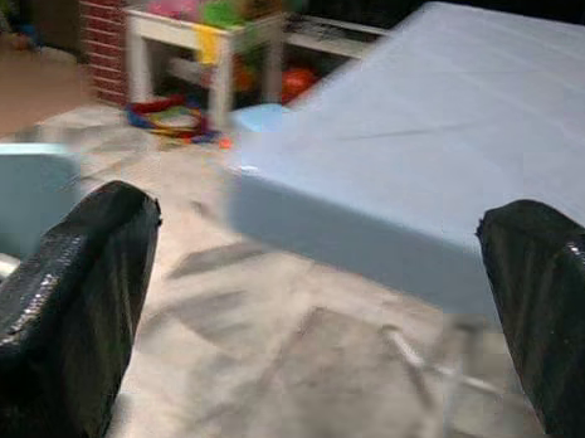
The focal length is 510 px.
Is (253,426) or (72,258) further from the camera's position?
(253,426)

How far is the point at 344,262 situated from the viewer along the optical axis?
254 mm

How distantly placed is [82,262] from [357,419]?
1002 millimetres

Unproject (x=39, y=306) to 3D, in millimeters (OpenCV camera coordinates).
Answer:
(-30, 11, 61)

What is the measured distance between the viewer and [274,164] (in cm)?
25.5

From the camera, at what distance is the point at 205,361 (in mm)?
1056

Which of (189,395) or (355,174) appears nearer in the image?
(355,174)

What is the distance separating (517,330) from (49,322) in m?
0.074

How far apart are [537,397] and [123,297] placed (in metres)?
0.068

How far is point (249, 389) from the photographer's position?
39.92 inches

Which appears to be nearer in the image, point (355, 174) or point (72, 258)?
point (72, 258)

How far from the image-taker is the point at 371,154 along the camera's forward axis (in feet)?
0.911

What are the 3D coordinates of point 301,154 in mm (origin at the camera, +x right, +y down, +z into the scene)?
(4, -33, 264)

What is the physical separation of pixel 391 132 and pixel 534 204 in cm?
21.8

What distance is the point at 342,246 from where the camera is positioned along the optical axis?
25.0 cm

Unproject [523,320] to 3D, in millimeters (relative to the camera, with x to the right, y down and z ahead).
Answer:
(39, 17, 86)

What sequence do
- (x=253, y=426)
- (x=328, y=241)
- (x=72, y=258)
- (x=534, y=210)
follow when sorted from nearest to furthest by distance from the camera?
(x=72, y=258), (x=534, y=210), (x=328, y=241), (x=253, y=426)

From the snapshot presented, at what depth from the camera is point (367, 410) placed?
1.005 meters

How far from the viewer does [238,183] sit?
10.24 inches

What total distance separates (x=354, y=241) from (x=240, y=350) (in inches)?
35.43

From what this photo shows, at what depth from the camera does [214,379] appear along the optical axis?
3.357ft

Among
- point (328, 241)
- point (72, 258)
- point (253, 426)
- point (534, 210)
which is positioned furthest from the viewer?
point (253, 426)

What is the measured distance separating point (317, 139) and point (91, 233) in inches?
8.66
